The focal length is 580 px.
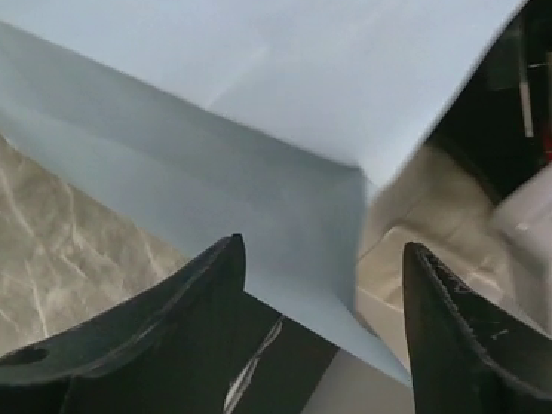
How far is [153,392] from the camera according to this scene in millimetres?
85

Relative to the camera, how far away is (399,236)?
25.0 centimetres

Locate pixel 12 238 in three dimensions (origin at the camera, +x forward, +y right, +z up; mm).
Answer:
(339, -144, -17)

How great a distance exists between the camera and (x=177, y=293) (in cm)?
10.7

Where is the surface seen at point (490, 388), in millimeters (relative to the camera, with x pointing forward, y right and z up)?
(60, 23, -19)

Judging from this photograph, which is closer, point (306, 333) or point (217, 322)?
point (217, 322)

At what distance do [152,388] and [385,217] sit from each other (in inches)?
7.22

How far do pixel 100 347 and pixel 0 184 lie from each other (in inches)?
11.26

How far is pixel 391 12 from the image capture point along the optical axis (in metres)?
0.142

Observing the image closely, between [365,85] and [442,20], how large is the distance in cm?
2.8

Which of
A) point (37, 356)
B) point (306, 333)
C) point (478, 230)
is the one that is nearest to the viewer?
point (37, 356)

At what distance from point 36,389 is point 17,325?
311mm

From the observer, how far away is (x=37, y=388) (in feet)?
0.180

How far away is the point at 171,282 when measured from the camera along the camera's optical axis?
0.375ft

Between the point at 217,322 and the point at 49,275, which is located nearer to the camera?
the point at 217,322

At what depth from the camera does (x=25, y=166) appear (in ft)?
1.128

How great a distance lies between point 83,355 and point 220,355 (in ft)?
0.163

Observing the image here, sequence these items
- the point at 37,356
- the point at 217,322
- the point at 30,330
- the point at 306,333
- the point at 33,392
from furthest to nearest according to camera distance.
the point at 306,333 > the point at 30,330 > the point at 217,322 > the point at 37,356 > the point at 33,392

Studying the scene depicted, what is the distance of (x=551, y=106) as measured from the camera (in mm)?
183

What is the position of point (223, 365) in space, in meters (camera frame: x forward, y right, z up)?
(0.130, -0.011, -0.034)

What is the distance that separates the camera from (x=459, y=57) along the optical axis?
0.125 metres

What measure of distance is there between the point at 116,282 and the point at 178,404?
279mm

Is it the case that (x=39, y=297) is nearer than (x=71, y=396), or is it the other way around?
(x=71, y=396)
